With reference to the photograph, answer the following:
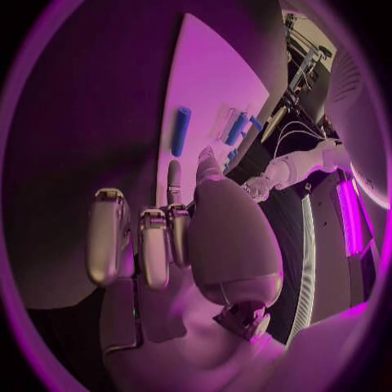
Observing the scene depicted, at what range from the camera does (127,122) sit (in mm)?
74

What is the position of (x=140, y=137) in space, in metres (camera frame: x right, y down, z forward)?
(-0.051, -0.046, 0.094)

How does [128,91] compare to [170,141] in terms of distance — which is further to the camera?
[170,141]

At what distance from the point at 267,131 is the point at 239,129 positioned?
1898mm

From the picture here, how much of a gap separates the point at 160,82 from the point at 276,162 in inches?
18.59

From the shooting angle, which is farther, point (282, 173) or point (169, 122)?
point (282, 173)

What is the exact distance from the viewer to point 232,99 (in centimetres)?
15.6

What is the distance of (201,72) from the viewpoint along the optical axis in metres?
0.088

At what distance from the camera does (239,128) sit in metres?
0.190

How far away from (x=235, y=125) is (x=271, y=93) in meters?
0.303

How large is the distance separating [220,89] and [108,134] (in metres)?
0.143

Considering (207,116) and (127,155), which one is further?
(207,116)

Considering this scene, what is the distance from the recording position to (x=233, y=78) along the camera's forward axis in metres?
0.121

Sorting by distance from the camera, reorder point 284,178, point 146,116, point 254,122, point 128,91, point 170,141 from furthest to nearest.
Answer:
point 284,178, point 254,122, point 170,141, point 146,116, point 128,91

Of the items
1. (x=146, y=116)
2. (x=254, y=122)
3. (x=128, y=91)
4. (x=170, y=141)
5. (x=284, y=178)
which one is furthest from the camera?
(x=284, y=178)

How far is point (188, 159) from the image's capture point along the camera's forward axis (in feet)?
0.645

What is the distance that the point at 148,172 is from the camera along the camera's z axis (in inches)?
5.51

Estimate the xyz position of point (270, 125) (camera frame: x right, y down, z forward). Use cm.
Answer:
(125.3, -90.5, 136.4)

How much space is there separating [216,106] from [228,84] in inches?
1.33

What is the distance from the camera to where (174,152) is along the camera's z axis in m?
0.127

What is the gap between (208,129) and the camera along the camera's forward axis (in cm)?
17.2

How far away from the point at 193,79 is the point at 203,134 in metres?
0.088

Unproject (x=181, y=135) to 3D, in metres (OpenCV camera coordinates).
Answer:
(-0.012, -0.052, 0.111)
